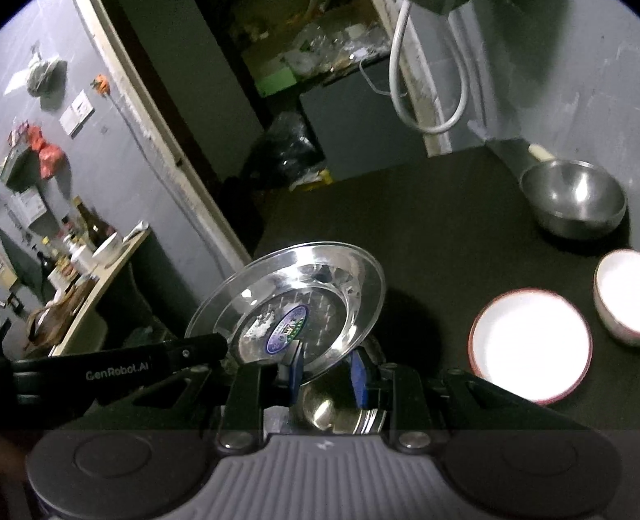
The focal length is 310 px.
how far is it the spot at pixel (320,126) to the spot at pixel (515,55)
[A] 155.6 cm
[B] 84.1 cm

[B]

distance the spot at pixel (390,128) and the spot at pixel (236,512)
[A] 117.4 cm
[B] 216.4 cm
[C] 398.7 cm

[A]

what is distance of the spot at pixel (236,512) to the camera
[A] 3.3 cm
[B] 5.6 cm

[A]

For this image, determine the depth of the spot at pixel (515,55).
[A] 45.6 cm
[B] 31.5 cm
[C] 21.7 cm

[B]

Quick one: depth of the spot at pixel (445,99)?
[A] 62.2 cm
[B] 123.8 cm

[A]

quick check: the spot at pixel (258,294) or the spot at pixel (390,128) closer to cam?
[A] the spot at pixel (258,294)
[B] the spot at pixel (390,128)

[A]

